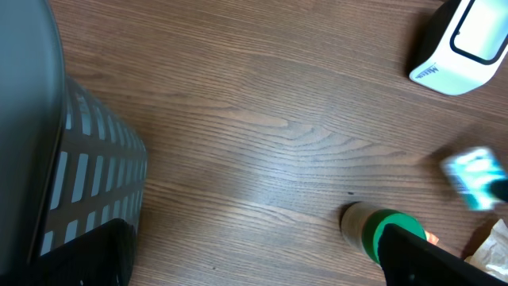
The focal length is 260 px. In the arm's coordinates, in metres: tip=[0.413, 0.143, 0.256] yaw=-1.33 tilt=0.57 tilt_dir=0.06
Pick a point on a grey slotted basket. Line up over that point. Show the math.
Grey slotted basket: pixel (96, 194)
Where the gripper would land: (231, 186)
Error right in the image: about -0.096 m
Error up in the image: about 0.006 m (as if seen from straight overhead; perspective puts the point's pixel below the landing spot)
Image right, in the arm's axes = (cos(yaw), sin(yaw)) = (cos(-1.33), sin(-1.33)) = (0.238, -0.971)
Image up, in the arm's axes = (-sin(yaw), cos(yaw)) = (0.971, 0.238)
Move = error right * image right + error up * image up = -0.096 * (0.238, -0.971) + 0.006 * (0.971, 0.238) = (-0.017, 0.095) m
New position = tip + move = (0.413, 0.143) + (-0.017, 0.095) = (0.396, 0.238) m
Length of the move = sqrt((-0.017)^2 + 0.095^2) = 0.097 m
Lined up before moving (within 0.02 m)? 0.097 >= 0.02, so no
